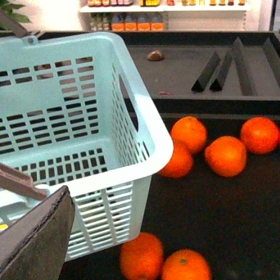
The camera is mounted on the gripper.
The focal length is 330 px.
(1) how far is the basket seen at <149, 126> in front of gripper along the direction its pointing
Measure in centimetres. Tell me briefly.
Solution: 22.2 cm ahead.
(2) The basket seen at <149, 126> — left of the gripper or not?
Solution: yes
